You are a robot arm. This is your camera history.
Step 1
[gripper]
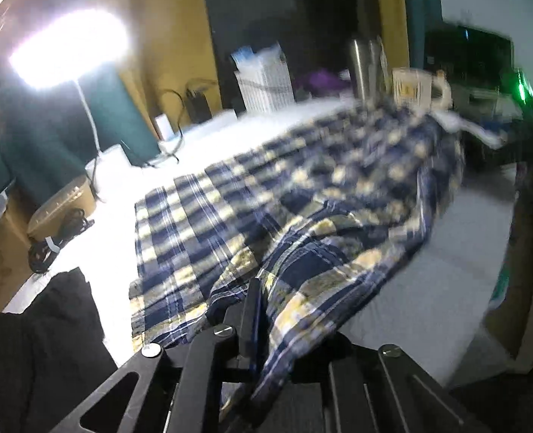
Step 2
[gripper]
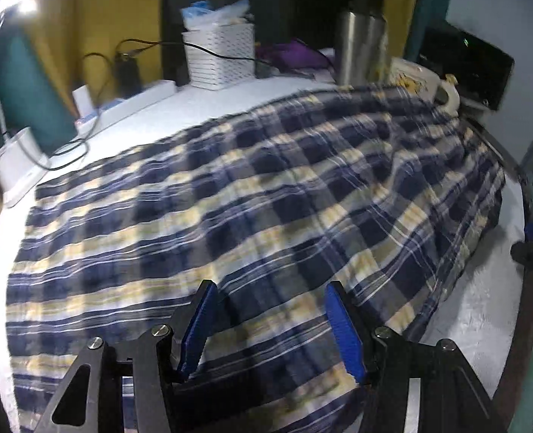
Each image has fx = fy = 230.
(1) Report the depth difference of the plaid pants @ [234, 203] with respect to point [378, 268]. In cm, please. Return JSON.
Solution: {"estimate_cm": 4.0}
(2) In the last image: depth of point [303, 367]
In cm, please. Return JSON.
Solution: {"estimate_cm": 8.8}
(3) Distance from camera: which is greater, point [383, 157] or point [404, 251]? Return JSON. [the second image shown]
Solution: {"estimate": "point [383, 157]"}
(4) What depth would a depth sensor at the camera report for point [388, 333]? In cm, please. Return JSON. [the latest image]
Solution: {"estimate_cm": 6.9}
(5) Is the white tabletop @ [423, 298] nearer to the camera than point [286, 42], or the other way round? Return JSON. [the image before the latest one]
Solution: {"estimate": "white tabletop @ [423, 298]"}
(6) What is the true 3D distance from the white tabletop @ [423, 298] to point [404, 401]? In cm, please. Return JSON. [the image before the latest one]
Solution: {"estimate_cm": 13.1}
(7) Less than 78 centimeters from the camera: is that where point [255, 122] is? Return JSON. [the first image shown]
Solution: {"estimate": true}
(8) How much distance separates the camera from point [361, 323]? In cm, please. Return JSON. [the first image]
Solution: {"estimate_cm": 14.1}
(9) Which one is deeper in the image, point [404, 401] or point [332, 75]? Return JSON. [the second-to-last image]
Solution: {"estimate": "point [332, 75]"}
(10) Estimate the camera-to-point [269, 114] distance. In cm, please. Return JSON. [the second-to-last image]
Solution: {"estimate_cm": 50.6}
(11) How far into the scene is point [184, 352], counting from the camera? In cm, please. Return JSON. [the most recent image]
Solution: {"estimate_cm": 6.6}
